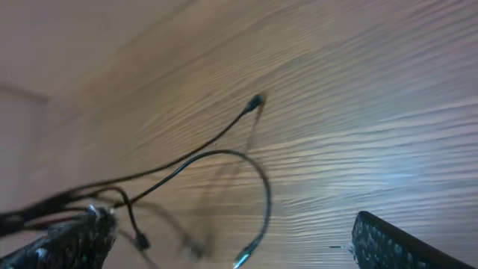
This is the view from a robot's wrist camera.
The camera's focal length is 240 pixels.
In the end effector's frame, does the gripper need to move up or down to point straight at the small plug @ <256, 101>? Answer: The gripper should go down.
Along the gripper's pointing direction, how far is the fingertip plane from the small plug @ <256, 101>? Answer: Around 0.279 metres to go.
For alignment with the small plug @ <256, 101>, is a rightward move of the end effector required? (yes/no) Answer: yes
